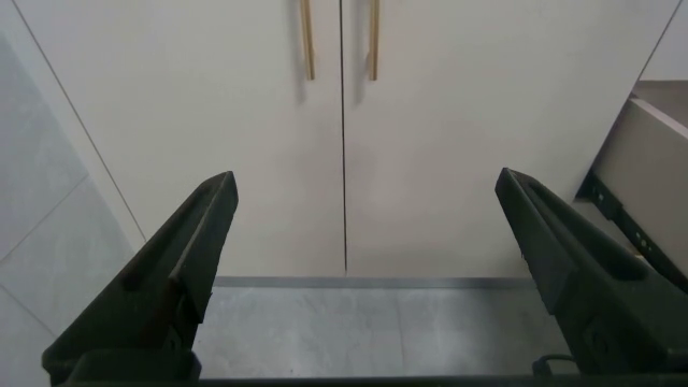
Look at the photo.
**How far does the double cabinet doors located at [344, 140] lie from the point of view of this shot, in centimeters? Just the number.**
53.1

